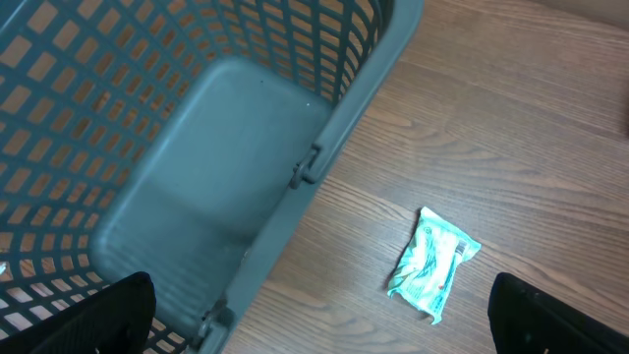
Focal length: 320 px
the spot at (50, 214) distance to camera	36.3 cm
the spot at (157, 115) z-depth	43.9 cm
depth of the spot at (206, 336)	16.7 cm
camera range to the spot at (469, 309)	41.2 cm
